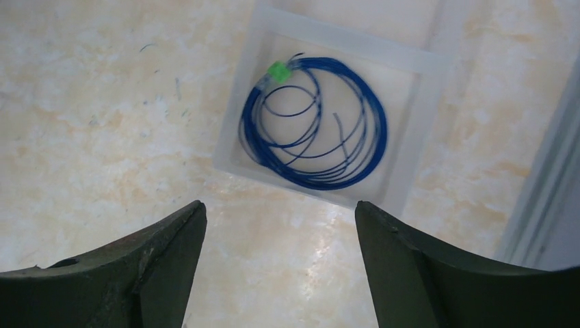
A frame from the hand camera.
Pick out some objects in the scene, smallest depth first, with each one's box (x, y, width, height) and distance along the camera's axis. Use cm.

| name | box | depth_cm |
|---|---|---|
| white plastic tray | [213, 0, 253, 215] | 29.8 |
| blue coiled wire | [239, 54, 149, 137] | 30.2 |
| gray metal profile | [495, 57, 85, 210] | 30.2 |

